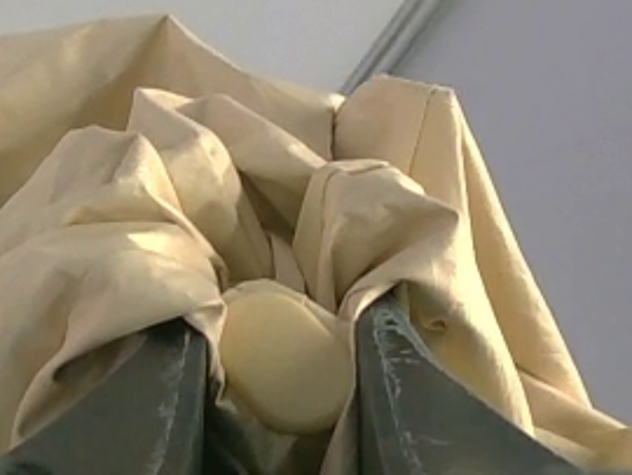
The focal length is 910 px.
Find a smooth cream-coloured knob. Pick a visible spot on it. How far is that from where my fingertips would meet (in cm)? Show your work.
Where the fingertips would meet: pixel (290, 304), depth ≈ 14.9 cm
Smooth cream-coloured knob: pixel (284, 352), depth ≈ 11.7 cm
Ahead = object depth - fingertip depth = 11.7 - 14.9 = -3.2 cm
Right of the fingertips ≈ 0.0 cm
Down from the fingertips ≈ 0.2 cm
Straight-line distance = √(ahead² + right² + down²) = √((-3.2)² + 0.0² + 0.2²) = 3.2 cm
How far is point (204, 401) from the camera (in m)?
0.113
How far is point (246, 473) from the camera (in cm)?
11.0
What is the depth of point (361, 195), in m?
0.138
